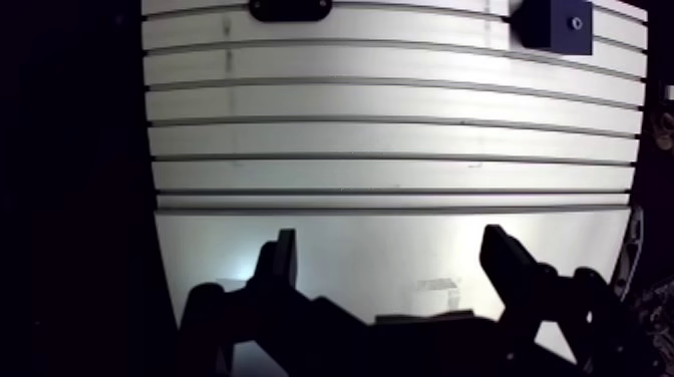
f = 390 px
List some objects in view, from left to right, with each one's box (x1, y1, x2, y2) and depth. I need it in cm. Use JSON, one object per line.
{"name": "black block", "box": [511, 0, 593, 55], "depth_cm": 38.3}
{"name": "black metal bracket", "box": [611, 206, 644, 301], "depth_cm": 54.5}

